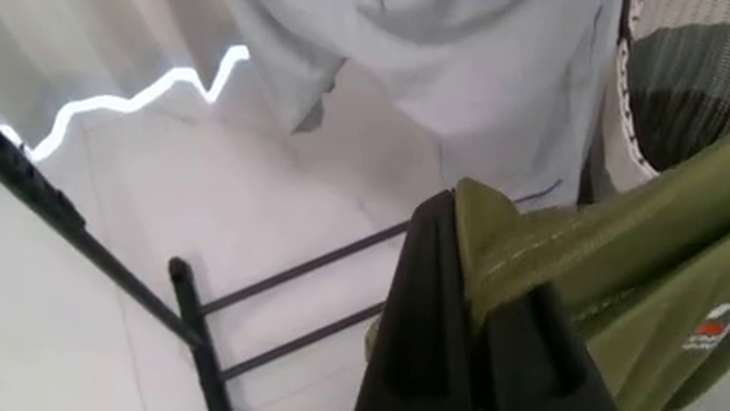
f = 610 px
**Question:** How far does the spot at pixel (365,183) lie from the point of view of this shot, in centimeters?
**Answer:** 131.1 centimeters.

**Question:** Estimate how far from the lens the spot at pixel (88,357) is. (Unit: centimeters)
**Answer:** 116.7 centimeters.

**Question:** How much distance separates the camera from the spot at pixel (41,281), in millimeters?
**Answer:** 1267 millimeters.

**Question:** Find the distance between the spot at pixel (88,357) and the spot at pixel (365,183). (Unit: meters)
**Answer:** 0.644 meters.

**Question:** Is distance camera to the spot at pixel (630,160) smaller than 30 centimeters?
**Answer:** Nope.

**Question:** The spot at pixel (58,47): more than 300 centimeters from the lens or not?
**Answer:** Nope.

